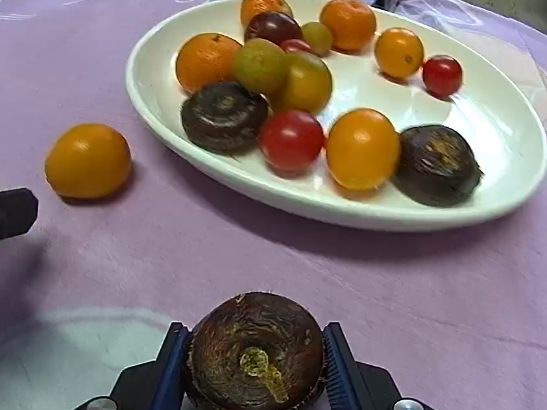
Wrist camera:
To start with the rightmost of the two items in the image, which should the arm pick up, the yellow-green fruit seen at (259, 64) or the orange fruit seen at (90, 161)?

The yellow-green fruit.

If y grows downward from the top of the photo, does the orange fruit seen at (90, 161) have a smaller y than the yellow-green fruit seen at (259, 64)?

No.

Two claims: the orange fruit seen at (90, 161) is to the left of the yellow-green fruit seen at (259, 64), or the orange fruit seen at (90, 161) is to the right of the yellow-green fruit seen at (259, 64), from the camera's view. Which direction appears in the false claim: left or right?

Right.

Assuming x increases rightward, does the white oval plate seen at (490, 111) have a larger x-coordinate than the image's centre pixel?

Yes.

